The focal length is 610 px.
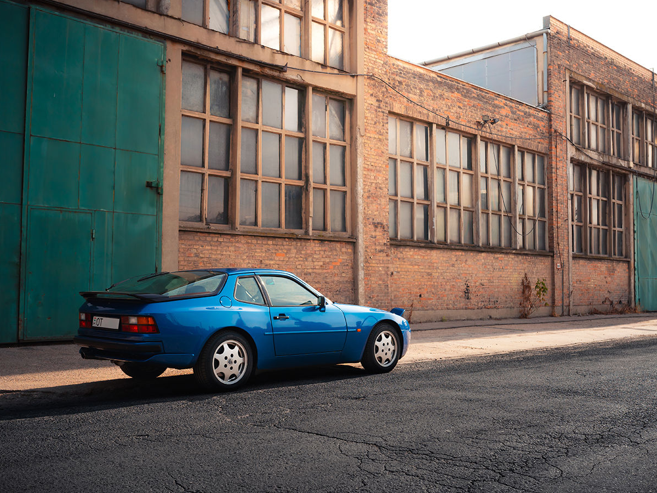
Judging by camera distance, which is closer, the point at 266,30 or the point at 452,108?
the point at 266,30

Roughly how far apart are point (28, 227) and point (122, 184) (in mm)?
1729

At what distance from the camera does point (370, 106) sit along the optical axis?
49.2 feet

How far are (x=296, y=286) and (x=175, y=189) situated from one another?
5.03 metres

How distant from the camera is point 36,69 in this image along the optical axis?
9978 millimetres

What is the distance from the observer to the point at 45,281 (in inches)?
392

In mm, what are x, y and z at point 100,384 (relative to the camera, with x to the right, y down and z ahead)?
(-2446, 1478, 6552)

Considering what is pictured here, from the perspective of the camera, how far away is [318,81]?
13955 millimetres

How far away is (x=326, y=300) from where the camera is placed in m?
7.46

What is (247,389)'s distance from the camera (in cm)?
659

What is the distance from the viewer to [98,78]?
34.8ft

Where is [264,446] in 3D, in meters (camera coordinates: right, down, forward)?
(-0.45, 1.40, 4.30)

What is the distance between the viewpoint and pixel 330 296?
13801 millimetres

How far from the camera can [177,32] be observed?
454 inches

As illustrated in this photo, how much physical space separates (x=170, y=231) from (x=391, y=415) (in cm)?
718

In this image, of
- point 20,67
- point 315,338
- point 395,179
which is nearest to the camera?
point 315,338

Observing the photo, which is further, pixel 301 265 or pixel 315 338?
pixel 301 265

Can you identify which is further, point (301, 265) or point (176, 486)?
point (301, 265)

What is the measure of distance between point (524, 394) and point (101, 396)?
4.36m

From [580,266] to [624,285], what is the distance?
3.50m

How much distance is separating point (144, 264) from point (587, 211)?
16963 mm

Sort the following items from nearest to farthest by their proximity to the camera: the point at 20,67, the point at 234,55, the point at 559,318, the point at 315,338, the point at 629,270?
the point at 315,338, the point at 20,67, the point at 234,55, the point at 559,318, the point at 629,270

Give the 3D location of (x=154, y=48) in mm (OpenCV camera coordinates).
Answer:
(-3213, -3650, 11260)
